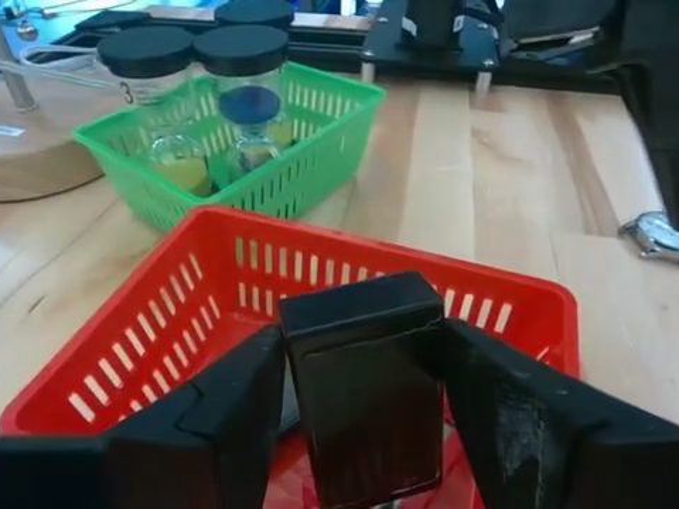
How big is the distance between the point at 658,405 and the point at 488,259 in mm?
102

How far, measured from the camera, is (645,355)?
0.21m

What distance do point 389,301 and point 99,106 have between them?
0.31 m

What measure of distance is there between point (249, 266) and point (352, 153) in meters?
0.12

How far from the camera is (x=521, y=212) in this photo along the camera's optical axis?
29.1 cm

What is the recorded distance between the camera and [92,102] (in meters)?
0.32

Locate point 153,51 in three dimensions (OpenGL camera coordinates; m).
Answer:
(-0.088, 0.095, -0.212)

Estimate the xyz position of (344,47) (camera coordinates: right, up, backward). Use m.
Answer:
(0.005, 0.206, -0.455)

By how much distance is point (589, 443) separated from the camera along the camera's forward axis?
0.06 meters

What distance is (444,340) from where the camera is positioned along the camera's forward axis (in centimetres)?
10.0

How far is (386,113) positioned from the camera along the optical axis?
15.38 inches

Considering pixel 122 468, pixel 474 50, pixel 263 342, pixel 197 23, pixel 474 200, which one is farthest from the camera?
pixel 197 23

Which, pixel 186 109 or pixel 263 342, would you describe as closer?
pixel 263 342

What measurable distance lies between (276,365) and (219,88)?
6.92 inches

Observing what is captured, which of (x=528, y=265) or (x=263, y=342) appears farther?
(x=528, y=265)

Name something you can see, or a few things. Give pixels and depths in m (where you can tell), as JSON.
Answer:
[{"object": "brown-strapped watch", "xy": [662, 236]}, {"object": "red basket", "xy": [195, 248], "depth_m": 0.193}, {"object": "flat black rectangular block", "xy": [357, 369], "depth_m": 0.096}]

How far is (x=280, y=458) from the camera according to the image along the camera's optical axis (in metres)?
0.17

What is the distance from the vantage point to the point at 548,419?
2.56 inches
